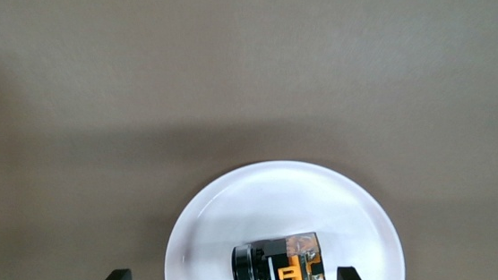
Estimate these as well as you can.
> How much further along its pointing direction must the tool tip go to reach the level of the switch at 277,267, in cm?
Roughly 8.1 cm.
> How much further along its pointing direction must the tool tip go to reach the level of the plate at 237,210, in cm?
Roughly 11.1 cm.
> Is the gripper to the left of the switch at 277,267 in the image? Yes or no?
yes
